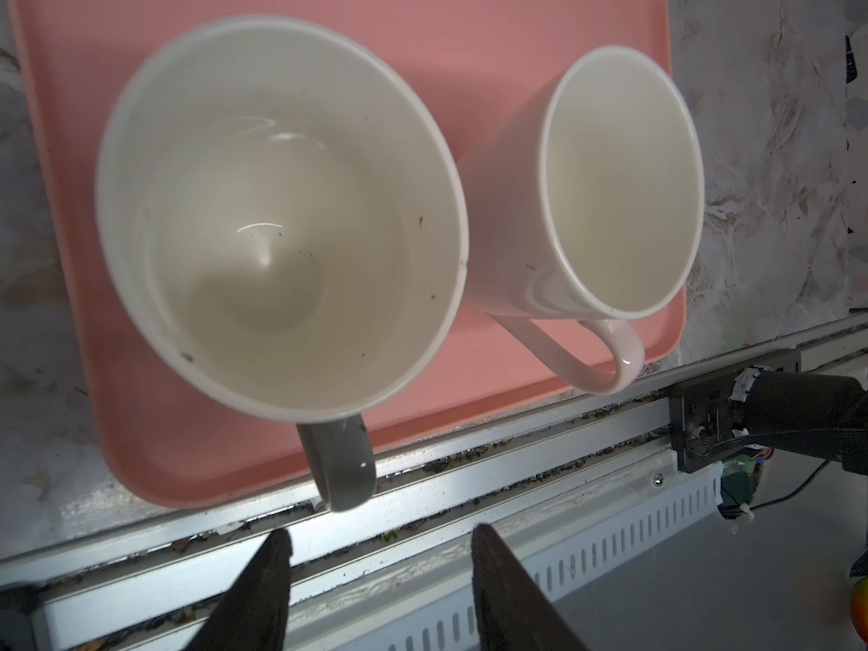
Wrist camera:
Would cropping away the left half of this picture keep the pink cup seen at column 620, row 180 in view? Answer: Yes
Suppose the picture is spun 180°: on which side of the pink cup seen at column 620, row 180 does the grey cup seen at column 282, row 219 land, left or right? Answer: Right
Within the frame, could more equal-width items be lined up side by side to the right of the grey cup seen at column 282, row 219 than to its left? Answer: Yes
